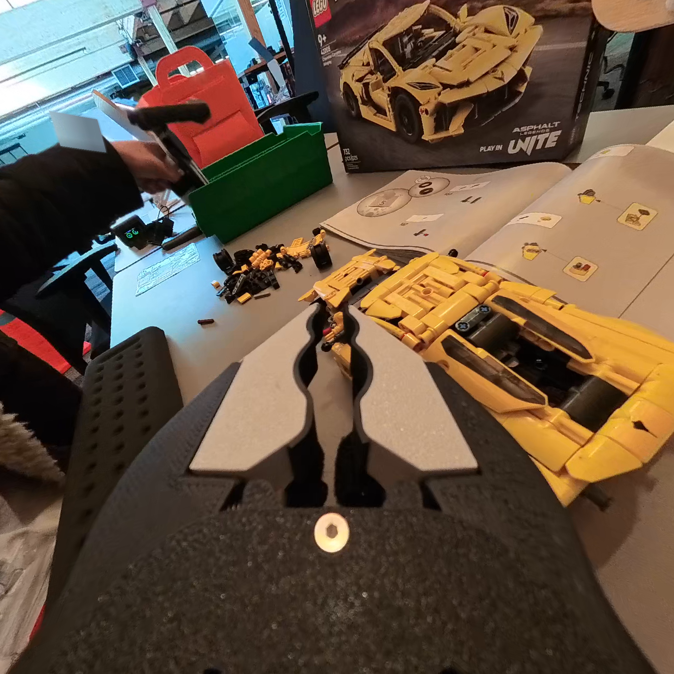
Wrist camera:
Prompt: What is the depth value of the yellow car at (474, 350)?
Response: The camera is 5.6 in from the yellow car at (474, 350).

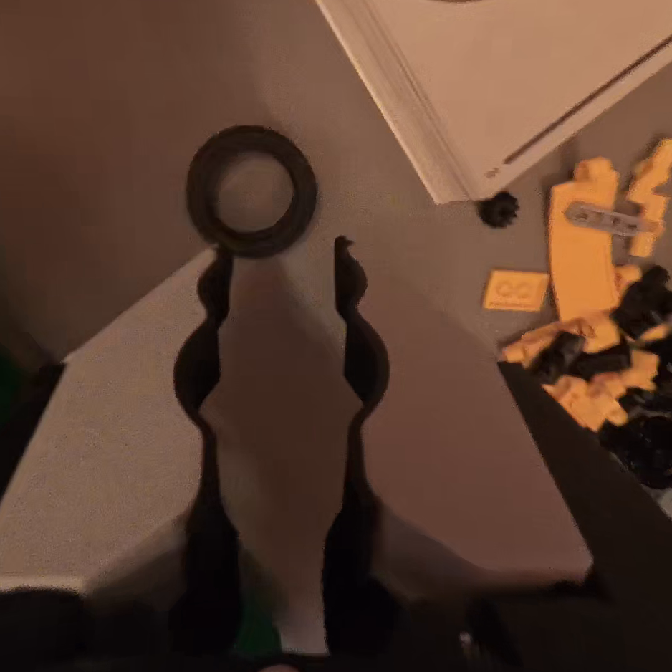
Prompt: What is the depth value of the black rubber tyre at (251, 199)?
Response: The camera is 7.7 in from the black rubber tyre at (251, 199).

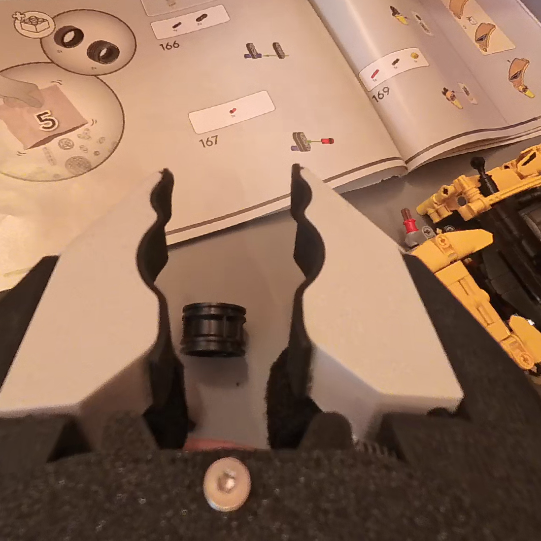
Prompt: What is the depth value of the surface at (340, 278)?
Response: The camera is 3.5 in from the surface at (340, 278).

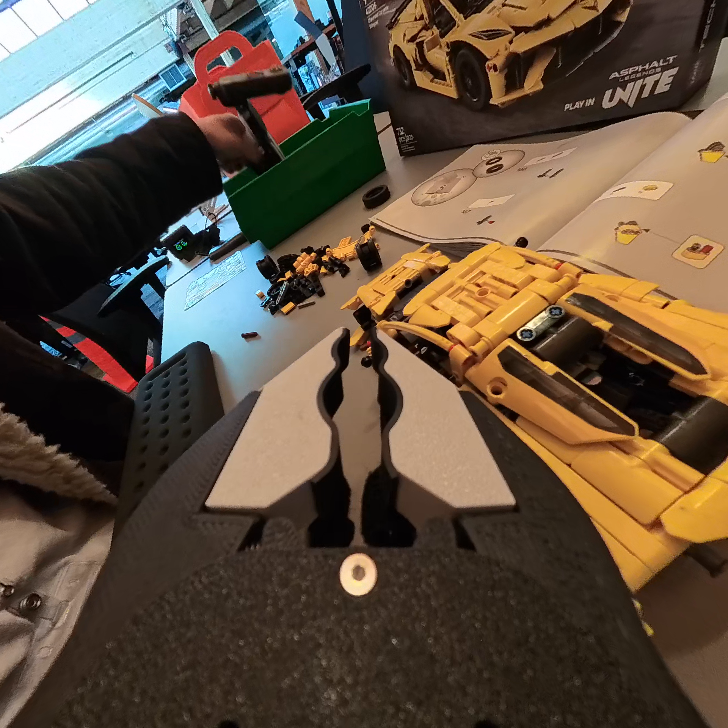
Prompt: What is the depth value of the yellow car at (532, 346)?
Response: The camera is 5.2 in from the yellow car at (532, 346).

